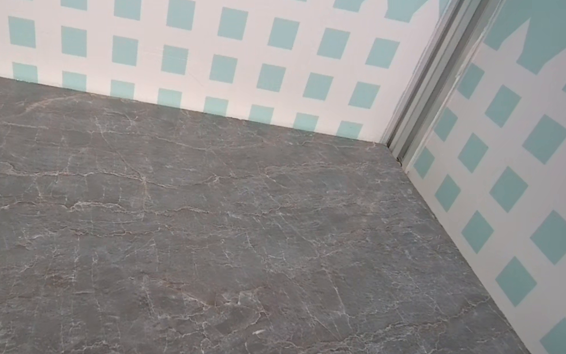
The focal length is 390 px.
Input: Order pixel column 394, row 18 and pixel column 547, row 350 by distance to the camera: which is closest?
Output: Pixel column 547, row 350 is closest.
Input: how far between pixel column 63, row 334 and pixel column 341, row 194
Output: It's about 27.8 centimeters.
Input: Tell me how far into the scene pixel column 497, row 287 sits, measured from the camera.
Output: Estimated at 41.1 centimeters.
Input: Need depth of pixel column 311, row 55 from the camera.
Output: 48.7 centimeters.
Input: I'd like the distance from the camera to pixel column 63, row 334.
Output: That's 19.3 centimeters.
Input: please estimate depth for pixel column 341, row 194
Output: That's 39.9 centimeters.
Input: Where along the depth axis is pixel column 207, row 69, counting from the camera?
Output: It's 46.9 centimeters away.
